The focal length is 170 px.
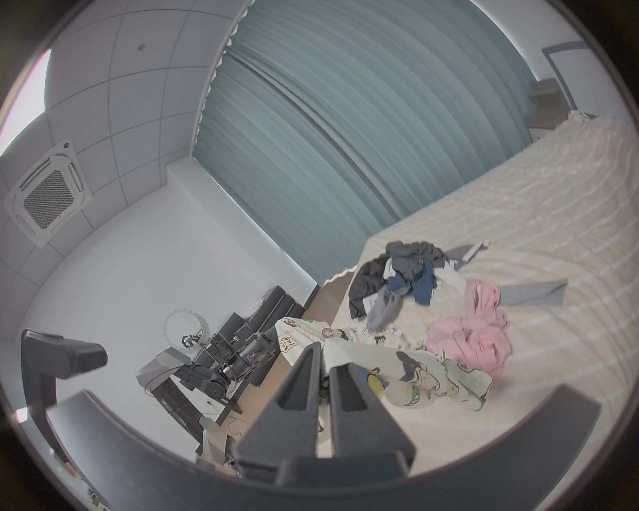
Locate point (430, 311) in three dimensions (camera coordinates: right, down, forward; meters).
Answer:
(0.386, 0.195, 0.516)

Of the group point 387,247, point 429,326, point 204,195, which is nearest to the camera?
point 429,326

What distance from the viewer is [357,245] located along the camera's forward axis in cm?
189.0

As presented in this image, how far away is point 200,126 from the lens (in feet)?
5.60

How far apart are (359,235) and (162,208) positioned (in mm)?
2751

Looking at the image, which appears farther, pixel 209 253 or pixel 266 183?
pixel 209 253

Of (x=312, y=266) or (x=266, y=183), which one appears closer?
(x=266, y=183)

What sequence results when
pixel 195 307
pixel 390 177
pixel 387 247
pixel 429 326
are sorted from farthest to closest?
pixel 195 307 > pixel 390 177 > pixel 387 247 > pixel 429 326

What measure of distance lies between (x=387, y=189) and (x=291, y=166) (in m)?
0.96

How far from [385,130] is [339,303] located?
67.21 inches

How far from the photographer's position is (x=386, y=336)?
1.881 feet

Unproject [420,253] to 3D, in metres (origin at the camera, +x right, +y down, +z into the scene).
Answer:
(0.394, -0.006, 0.612)

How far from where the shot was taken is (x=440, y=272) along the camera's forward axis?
1.832 feet

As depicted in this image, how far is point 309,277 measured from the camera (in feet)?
8.57

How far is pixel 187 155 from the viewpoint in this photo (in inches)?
79.44

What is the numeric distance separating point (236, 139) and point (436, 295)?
91.18 inches

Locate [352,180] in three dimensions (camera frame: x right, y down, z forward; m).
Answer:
(0.298, -0.664, 1.448)

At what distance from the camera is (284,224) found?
7.102ft

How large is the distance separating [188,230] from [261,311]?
155.5 cm

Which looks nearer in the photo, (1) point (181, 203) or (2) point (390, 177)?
(2) point (390, 177)

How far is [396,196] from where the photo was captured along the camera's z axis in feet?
4.49

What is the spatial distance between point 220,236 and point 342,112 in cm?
206.0

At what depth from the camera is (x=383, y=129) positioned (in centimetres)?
108.0
